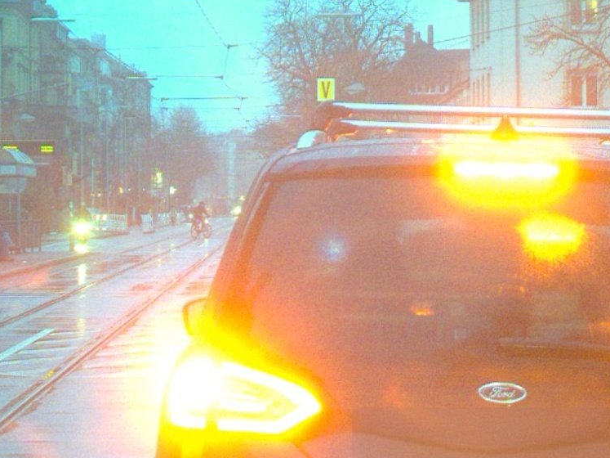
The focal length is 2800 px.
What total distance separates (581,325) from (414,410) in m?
0.45

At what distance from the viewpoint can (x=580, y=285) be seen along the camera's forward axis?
6.66 metres

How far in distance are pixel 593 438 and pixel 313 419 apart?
675 millimetres

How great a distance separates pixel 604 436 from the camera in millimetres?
6652

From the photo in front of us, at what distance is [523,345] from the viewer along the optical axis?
6674mm

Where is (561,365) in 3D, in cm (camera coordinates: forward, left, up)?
(669, -61, -33)

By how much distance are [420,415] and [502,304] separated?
332 millimetres

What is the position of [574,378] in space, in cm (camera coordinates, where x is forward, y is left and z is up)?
(667, -64, -35)

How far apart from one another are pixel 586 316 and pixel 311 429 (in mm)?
717

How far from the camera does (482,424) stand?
22.0 ft

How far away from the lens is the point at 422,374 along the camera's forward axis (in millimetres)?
6732

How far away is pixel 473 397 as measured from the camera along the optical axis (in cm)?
667

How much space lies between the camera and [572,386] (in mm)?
6682

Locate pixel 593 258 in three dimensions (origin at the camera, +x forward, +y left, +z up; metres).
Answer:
(6.69, -0.69, -0.07)

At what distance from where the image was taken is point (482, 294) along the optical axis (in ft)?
22.0

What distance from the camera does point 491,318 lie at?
6.79 m

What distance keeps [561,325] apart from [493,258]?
0.76ft
